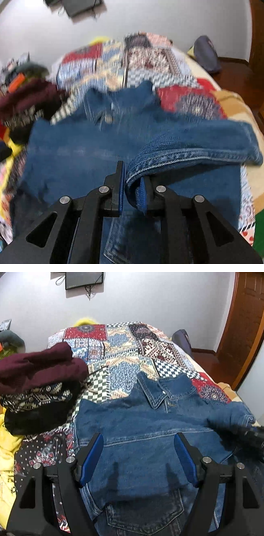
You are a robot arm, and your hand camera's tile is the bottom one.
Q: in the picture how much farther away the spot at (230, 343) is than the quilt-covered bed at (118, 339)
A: The spot at (230, 343) is 28.5 inches farther back.
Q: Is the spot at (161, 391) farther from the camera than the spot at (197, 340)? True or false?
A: false
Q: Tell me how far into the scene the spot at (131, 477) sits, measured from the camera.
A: Looks like 6.5 inches.
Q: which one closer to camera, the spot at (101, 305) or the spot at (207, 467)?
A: the spot at (207, 467)
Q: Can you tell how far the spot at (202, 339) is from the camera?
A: It's 62.3 inches away.
